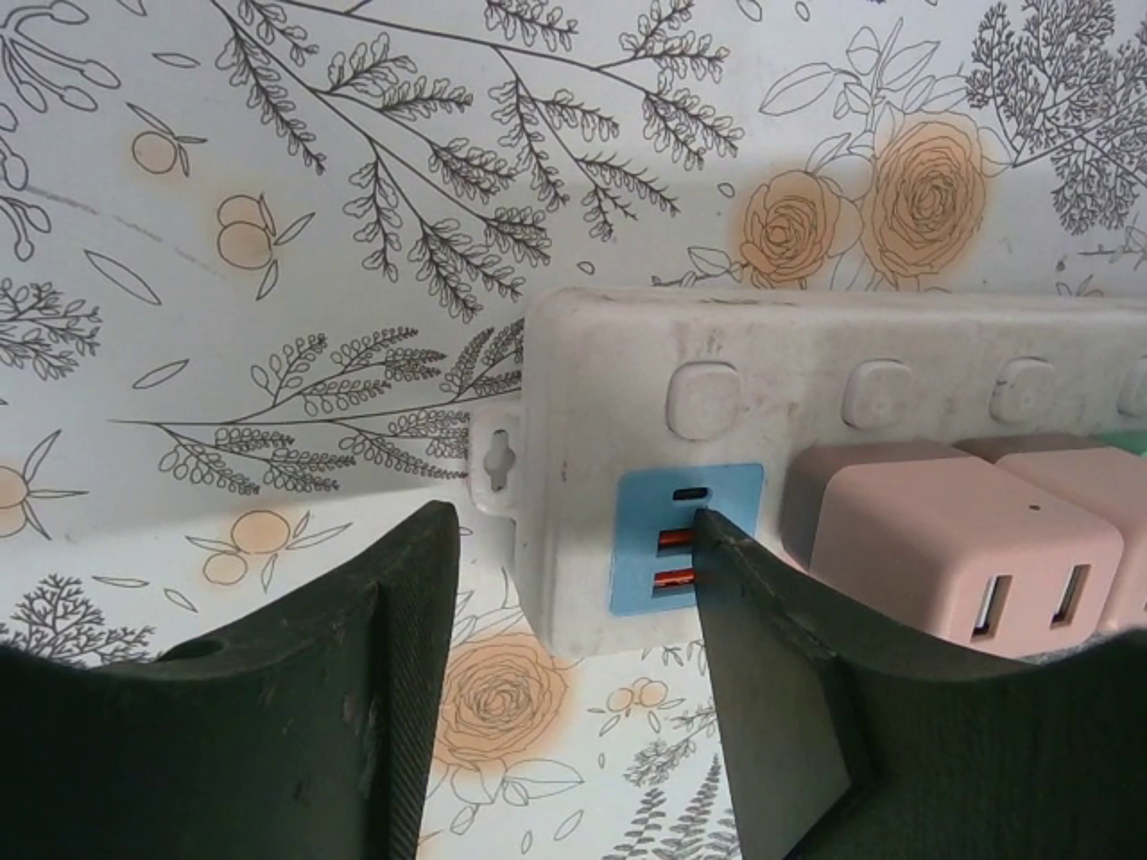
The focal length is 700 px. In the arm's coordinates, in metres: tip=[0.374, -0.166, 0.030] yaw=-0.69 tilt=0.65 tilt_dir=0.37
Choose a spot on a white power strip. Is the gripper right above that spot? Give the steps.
White power strip: at (642, 380)
Where the gripper would land: (572, 519)
Offset right in the picture ≈ 0.011 m
Offset up in the picture ≈ 0.032 m
Picture right, in the arm's axes = (cos(yaw), sin(yaw)) = (cos(-0.69), sin(-0.69)) = (0.771, -0.637)
Picture up, in the arm's axes = (-sin(yaw), cos(yaw)) = (0.637, 0.771)
Move = offset right * picture right + offset up * picture up = 0.011 * (0.771, -0.637) + 0.032 * (0.637, 0.771) = (0.029, 0.018) m
New position = tip + move = (0.374, -0.166) + (0.029, 0.018) = (0.403, -0.148) m
Distance to move = sqrt(0.029^2 + 0.018^2) = 0.034 m
Lined up (within 0.02 m)? 0.034 >= 0.02, so no
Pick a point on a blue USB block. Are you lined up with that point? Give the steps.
Blue USB block: at (658, 500)
Where the gripper would land: (572, 519)
Offset right in the picture ≈ 0.016 m
Offset up in the picture ≈ 0.006 m
Picture right, in the arm's axes = (cos(yaw), sin(yaw)) = (cos(-0.69), sin(-0.69)) = (0.771, -0.637)
Picture up, in the arm's axes = (-sin(yaw), cos(yaw)) = (0.637, 0.771)
Move = offset right * picture right + offset up * picture up = 0.016 * (0.771, -0.637) + 0.006 * (0.637, 0.771) = (0.016, -0.006) m
New position = tip + move = (0.374, -0.166) + (0.016, -0.006) = (0.390, -0.172) m
Distance to move = sqrt(0.016^2 + (-0.006)^2) = 0.017 m
Lined up (within 0.02 m)? 0.017 < 0.02, so yes
